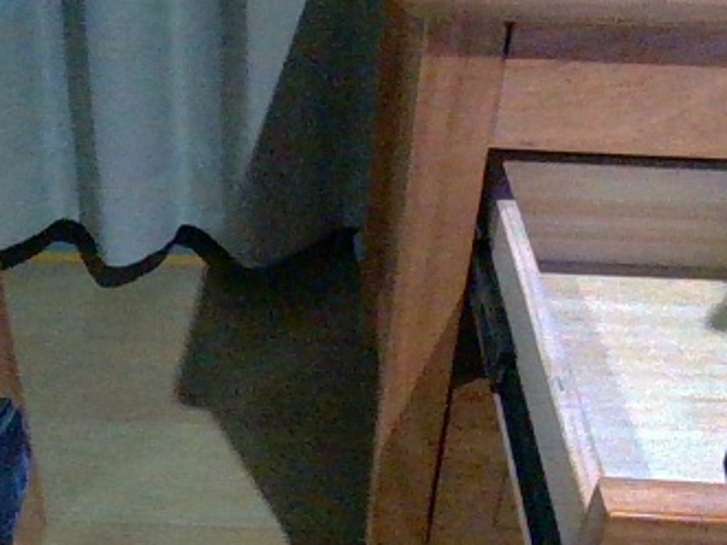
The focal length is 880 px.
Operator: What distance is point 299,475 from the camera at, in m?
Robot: 0.768
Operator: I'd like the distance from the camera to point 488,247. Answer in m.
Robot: 0.451
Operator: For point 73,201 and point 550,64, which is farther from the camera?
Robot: point 73,201
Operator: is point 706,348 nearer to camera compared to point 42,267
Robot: yes
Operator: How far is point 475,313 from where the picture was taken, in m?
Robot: 0.457
